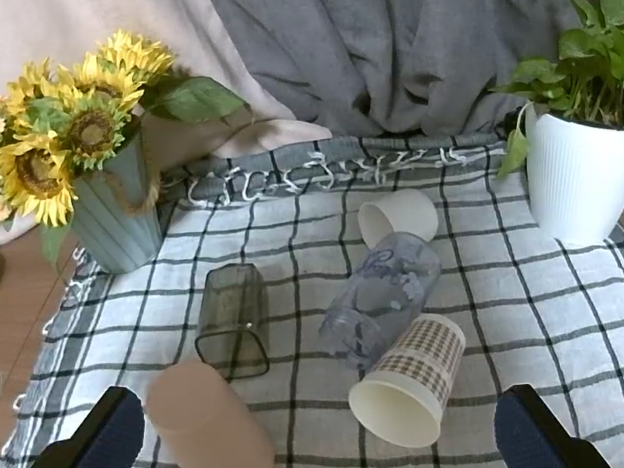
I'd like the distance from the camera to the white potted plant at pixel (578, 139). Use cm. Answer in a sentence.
Seen from the camera, the white potted plant at pixel (578, 139) lies at a depth of 38 cm.
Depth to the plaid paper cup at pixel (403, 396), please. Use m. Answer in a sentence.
The camera sees the plaid paper cup at pixel (403, 396) at a depth of 0.32 m.
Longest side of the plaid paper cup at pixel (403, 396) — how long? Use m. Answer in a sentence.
In the real world, the longest dimension of the plaid paper cup at pixel (403, 396) is about 0.10 m.
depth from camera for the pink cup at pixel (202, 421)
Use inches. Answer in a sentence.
The pink cup at pixel (202, 421) lies at roughly 11 in from the camera.
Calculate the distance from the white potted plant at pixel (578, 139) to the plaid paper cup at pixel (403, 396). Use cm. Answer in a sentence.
The segment joining the white potted plant at pixel (578, 139) and the plaid paper cup at pixel (403, 396) has a length of 28 cm.
